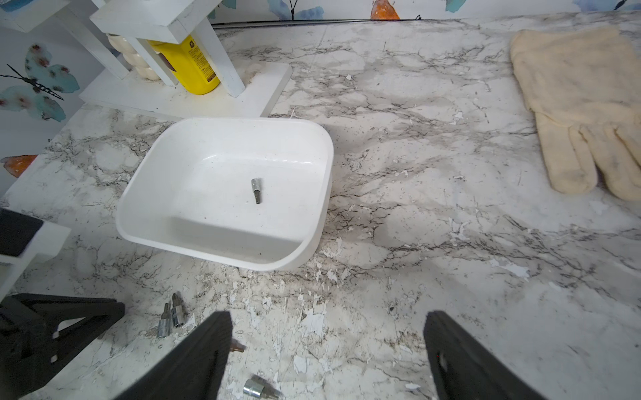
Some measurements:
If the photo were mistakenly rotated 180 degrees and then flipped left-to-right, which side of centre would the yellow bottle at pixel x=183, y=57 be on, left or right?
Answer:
Left.
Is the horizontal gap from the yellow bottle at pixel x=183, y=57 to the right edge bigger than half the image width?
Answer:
Yes.
